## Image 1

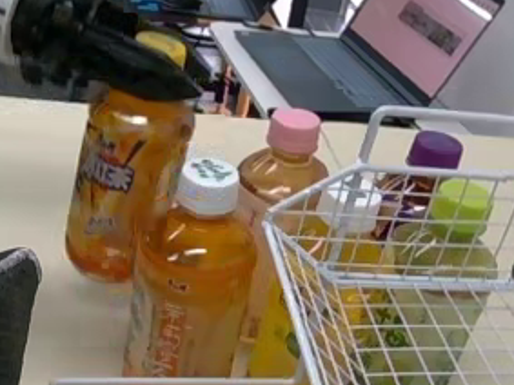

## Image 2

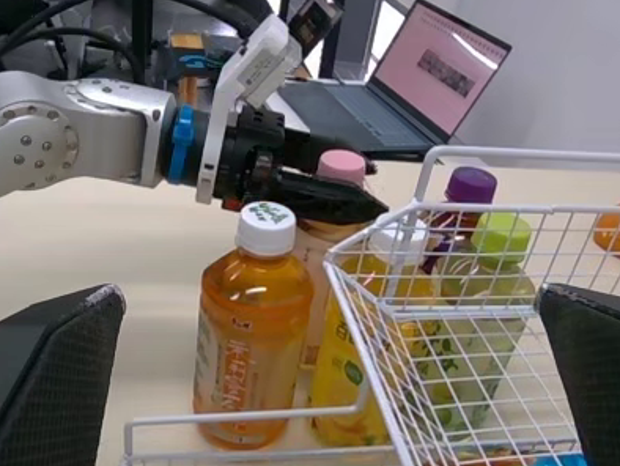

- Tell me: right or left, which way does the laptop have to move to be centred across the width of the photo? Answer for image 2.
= left
